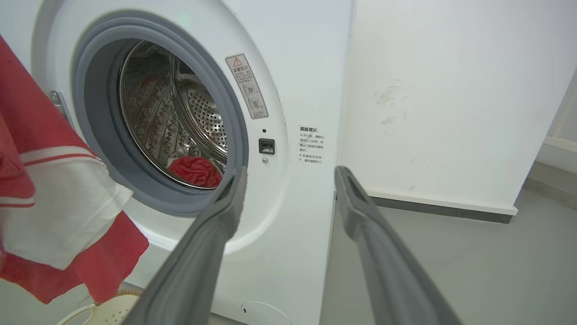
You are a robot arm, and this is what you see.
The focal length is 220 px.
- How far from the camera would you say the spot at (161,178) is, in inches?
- 20.0 in
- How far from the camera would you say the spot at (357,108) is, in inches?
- 32.7 in
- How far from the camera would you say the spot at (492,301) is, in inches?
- 22.3 in
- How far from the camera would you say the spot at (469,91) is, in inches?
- 27.6 in
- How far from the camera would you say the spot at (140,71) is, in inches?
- 19.2 in
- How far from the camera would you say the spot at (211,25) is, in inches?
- 10.4 in
